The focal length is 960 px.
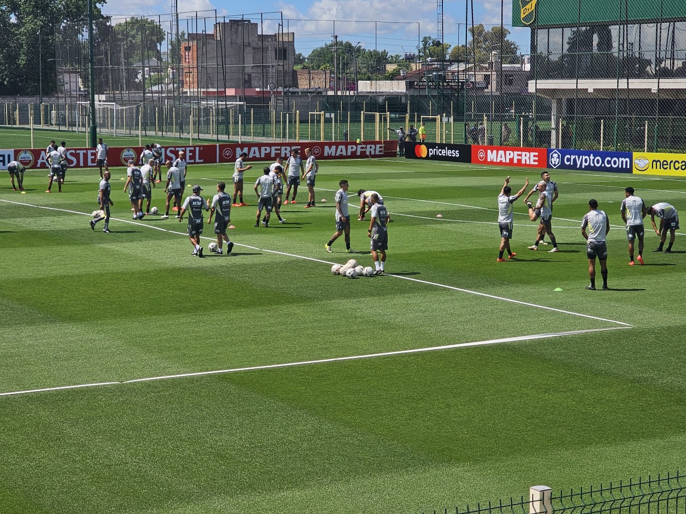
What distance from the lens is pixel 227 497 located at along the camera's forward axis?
385 inches

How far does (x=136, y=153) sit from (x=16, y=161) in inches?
432

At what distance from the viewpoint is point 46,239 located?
1102 inches

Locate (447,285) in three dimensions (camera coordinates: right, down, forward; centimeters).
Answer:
(230, 63, 2132)

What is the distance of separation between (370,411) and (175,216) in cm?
2210

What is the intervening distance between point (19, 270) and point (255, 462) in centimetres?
1398

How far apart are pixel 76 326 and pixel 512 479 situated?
9.75m

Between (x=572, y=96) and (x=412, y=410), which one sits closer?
(x=412, y=410)

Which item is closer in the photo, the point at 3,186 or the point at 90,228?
the point at 90,228

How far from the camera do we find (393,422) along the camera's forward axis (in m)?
12.1

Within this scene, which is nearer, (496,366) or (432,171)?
(496,366)

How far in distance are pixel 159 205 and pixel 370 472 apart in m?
27.6

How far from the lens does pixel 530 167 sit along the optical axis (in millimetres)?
53583

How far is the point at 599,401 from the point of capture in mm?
13020

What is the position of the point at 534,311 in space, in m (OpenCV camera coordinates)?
(3.74, 1.06, 18.77)

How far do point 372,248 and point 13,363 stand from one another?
31.8 feet

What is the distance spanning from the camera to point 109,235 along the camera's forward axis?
93.8 ft

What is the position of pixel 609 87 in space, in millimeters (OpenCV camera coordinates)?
(15819, -10076, 57220)

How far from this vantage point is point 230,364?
14848 millimetres

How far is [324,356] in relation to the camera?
15.3 m

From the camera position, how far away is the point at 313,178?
35562 mm

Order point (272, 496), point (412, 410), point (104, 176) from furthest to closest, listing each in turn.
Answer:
point (104, 176), point (412, 410), point (272, 496)

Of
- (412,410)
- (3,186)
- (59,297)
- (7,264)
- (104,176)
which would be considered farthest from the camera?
(3,186)
